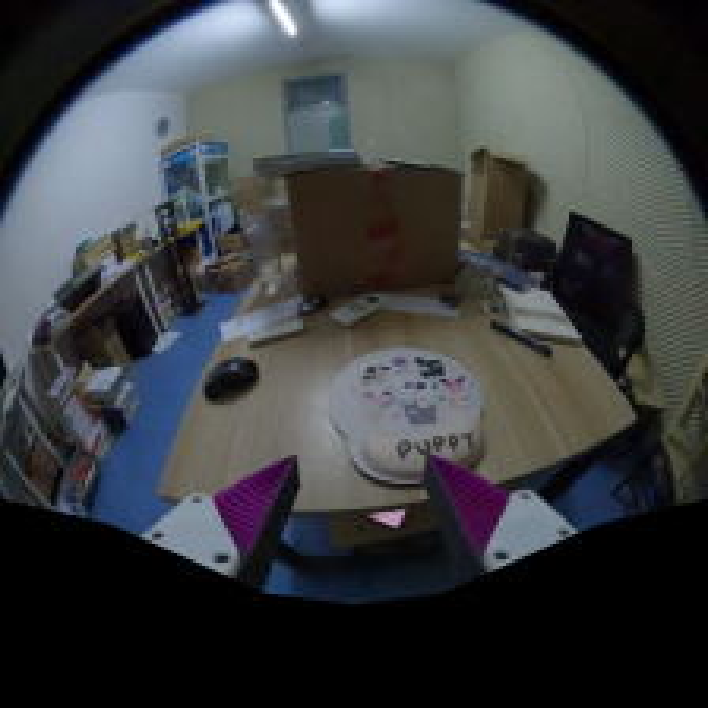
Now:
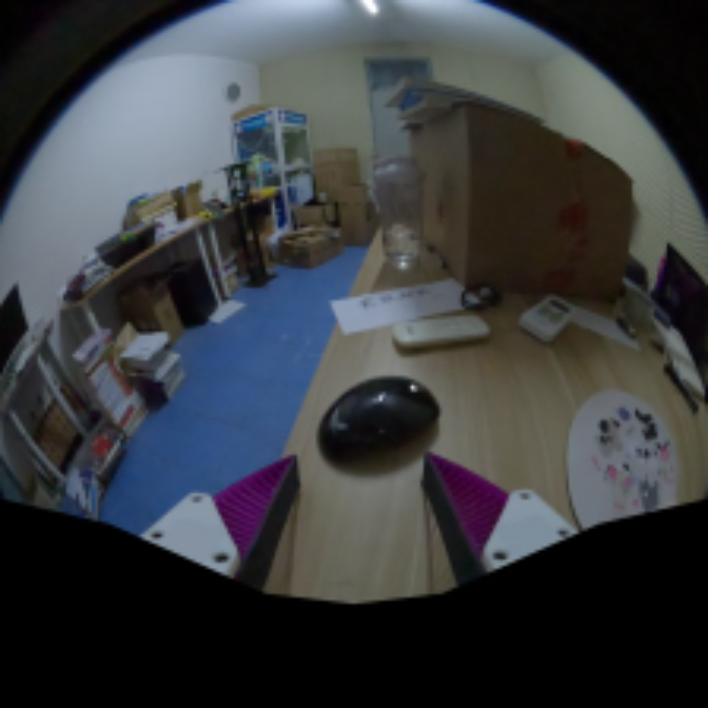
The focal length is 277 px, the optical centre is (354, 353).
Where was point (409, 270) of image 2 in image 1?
[275, 294]
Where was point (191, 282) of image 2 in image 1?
[133, 319]
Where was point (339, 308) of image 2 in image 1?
[225, 327]
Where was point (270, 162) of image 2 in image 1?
[194, 195]
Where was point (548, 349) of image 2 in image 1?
[347, 330]
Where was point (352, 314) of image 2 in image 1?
[231, 330]
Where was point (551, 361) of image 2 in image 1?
[345, 338]
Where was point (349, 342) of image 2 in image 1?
[226, 347]
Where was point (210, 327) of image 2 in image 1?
[153, 357]
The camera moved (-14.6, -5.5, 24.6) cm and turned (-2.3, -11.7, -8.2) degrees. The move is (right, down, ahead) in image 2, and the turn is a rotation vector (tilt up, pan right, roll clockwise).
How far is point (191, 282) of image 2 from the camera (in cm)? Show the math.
In image 1: (133, 319)
Lens distortion: too large to triangulate
Depth ≈ 174.3 cm
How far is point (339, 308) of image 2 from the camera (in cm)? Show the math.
In image 1: (225, 327)
Lens distortion: too large to triangulate
Depth ≈ 40.5 cm
